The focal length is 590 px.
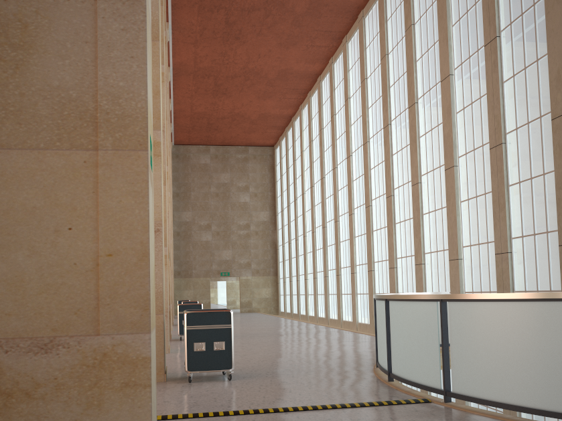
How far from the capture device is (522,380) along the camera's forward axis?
7.97 metres

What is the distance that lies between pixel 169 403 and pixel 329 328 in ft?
66.3

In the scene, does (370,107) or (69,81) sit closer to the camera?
(69,81)

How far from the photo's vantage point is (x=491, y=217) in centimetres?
1990

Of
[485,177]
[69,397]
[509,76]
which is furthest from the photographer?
[485,177]

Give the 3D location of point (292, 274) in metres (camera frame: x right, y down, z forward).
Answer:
(1.04, 5.89, 53.92)

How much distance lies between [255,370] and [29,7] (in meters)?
9.84

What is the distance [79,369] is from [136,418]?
2.71 ft

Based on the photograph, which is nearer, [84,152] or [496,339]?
[84,152]

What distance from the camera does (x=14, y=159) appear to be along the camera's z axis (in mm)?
6597

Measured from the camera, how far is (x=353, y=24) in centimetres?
3528

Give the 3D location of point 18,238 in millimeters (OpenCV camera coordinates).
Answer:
(-2860, 309, 6480)

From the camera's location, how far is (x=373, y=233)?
3175 centimetres

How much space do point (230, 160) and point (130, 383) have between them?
2218 inches

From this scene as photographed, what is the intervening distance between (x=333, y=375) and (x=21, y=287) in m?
8.12

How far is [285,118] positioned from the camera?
175 ft

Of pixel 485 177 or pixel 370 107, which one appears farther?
pixel 370 107

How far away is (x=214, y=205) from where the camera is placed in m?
61.2

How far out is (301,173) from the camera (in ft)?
162

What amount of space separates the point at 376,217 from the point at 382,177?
2.16 m

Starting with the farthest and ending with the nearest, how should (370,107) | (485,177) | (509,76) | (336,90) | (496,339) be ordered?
1. (336,90)
2. (370,107)
3. (485,177)
4. (509,76)
5. (496,339)

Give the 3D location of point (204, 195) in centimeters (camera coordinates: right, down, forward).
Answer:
(-783, -155, 6120)

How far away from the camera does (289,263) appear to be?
5459 centimetres
